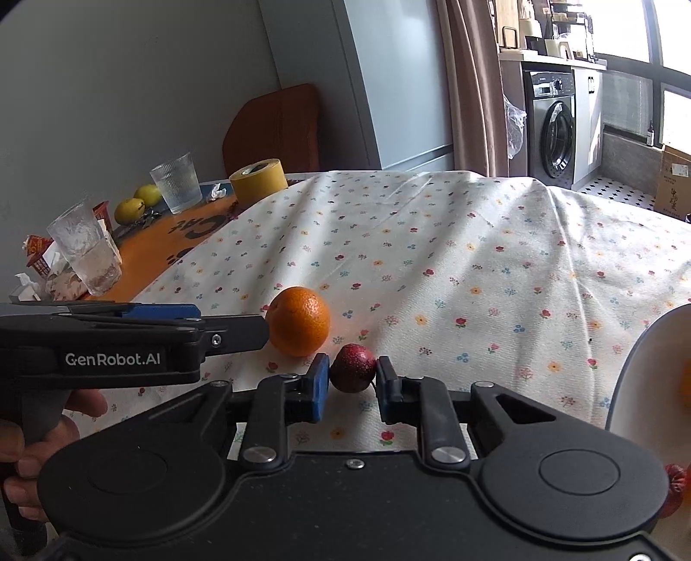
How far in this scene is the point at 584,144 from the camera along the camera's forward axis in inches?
60.85

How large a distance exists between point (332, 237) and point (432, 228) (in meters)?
0.097

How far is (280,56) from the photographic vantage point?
963mm

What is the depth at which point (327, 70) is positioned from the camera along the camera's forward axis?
81.1 cm

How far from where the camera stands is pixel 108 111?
76.0cm

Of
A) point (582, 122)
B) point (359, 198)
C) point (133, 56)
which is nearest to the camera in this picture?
point (359, 198)

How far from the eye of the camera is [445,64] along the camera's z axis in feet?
2.775

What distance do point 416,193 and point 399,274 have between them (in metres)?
0.157

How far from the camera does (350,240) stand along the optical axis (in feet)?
0.980

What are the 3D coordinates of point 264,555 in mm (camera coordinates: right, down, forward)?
(-13, 39, 33)

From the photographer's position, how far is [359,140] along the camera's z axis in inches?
34.60

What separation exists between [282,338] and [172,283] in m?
0.194

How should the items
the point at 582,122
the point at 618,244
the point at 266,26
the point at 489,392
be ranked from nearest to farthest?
the point at 489,392, the point at 618,244, the point at 266,26, the point at 582,122

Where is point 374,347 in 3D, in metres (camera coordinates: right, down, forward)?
(0.011, 0.037, 0.186)

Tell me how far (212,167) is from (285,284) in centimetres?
109.4

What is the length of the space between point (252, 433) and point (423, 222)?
0.267 m

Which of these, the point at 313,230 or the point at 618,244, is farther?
the point at 313,230

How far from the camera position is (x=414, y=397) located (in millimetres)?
97

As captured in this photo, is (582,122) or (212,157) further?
(582,122)

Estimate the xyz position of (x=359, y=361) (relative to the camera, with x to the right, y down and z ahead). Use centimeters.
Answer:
(0.2, 3.2, 13.1)

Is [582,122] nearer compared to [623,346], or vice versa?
[623,346]

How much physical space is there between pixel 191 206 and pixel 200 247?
0.261 m

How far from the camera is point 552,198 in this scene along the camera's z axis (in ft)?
0.932
